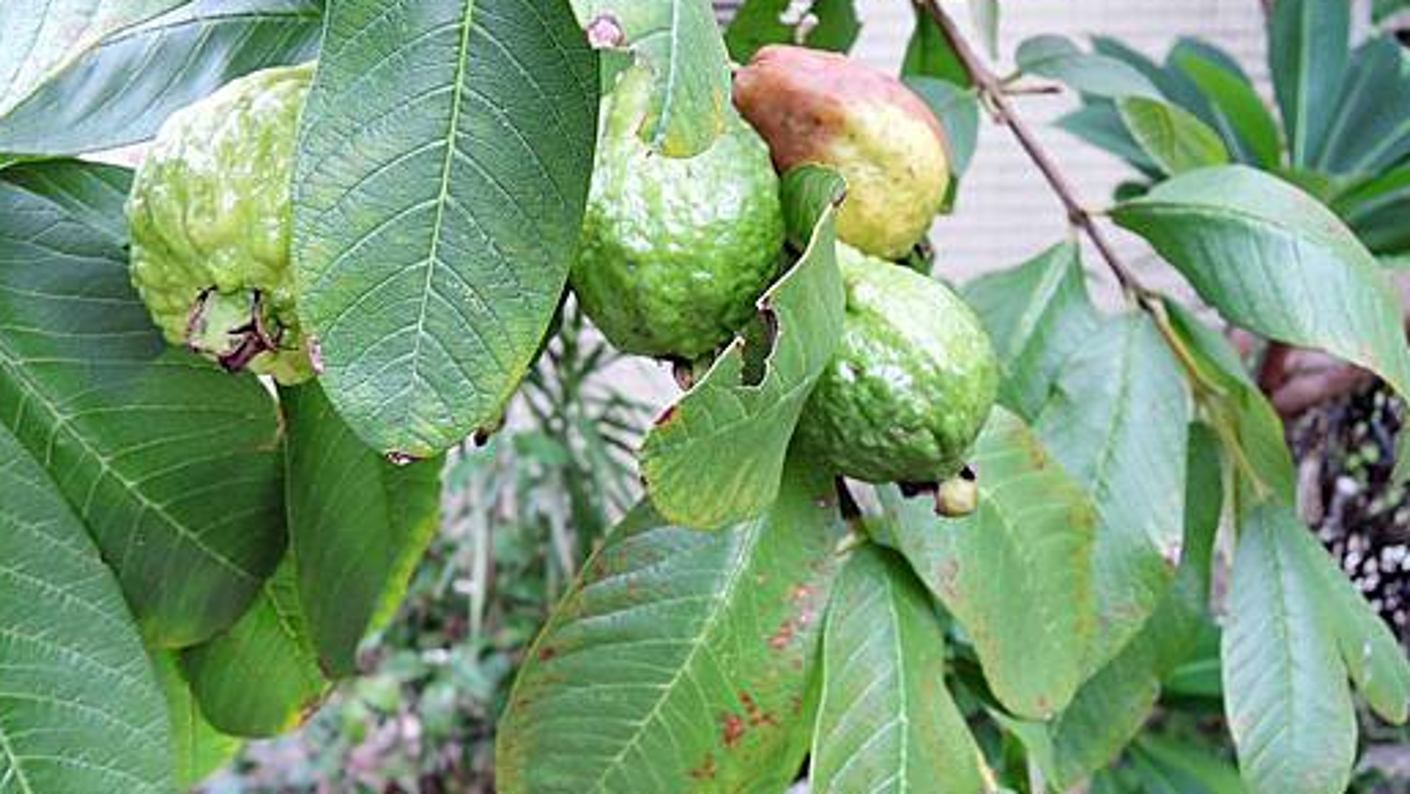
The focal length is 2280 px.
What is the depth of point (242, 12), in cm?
52.5
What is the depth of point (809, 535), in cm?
52.2
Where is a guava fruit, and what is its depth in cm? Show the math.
Location: (225, 225)
Edge pixels: (223, 365), (228, 83)
Size in pixels = sqrt((228 - 223)^2 + (365 - 83)^2) = 282 px
True size: about 5.6 cm
Distance from the camera = focal length * true size / size in pixels = 2280 * 5.6 / 282 = 45.3 cm
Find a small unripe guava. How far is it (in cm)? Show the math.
Location: (852, 141)
Edge pixels: (759, 50), (932, 220)
Size in pixels = sqrt((932 - 759)^2 + (220 - 50)^2) = 243 px
True size: about 5.3 cm
Distance from the camera = focal length * true size / size in pixels = 2280 * 5.3 / 243 = 49.7 cm
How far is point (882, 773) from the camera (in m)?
0.514
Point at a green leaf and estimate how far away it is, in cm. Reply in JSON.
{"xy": [69, 379], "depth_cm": 49.7}
